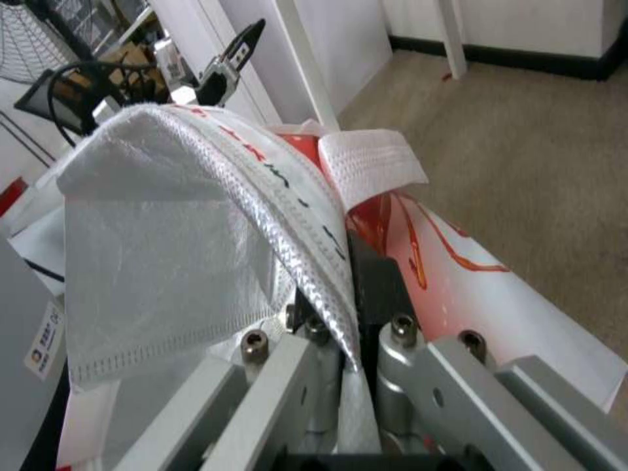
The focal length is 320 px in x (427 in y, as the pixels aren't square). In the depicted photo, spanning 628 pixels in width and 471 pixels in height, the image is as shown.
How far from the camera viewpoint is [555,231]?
713 millimetres

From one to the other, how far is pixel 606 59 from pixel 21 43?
1.830 meters

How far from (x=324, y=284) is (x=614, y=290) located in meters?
0.759

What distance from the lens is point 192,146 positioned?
0.113 m

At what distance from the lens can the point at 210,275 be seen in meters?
0.198

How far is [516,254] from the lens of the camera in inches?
28.79

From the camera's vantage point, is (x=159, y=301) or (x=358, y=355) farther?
(x=159, y=301)

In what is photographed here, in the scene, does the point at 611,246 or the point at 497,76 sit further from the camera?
the point at 497,76

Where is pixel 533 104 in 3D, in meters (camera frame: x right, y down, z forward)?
(0.640, -0.295, 0.926)

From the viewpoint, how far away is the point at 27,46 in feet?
3.753

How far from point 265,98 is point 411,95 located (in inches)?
23.51

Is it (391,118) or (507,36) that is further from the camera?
(391,118)

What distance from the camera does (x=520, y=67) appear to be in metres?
1.023

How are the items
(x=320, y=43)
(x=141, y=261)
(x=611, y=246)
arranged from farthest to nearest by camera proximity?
(x=320, y=43)
(x=611, y=246)
(x=141, y=261)

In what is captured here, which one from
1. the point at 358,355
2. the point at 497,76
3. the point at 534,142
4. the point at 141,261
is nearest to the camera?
the point at 358,355

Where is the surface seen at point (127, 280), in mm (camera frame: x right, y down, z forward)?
(-109, 19, 184)

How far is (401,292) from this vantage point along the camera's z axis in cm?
10.8

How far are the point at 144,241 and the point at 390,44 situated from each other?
1618 mm

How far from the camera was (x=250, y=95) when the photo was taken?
129.2cm

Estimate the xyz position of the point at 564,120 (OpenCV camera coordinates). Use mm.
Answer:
(666, -236, 845)

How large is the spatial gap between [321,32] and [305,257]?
1.432 metres

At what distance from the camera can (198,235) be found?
0.189 metres

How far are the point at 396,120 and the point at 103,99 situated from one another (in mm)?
1062
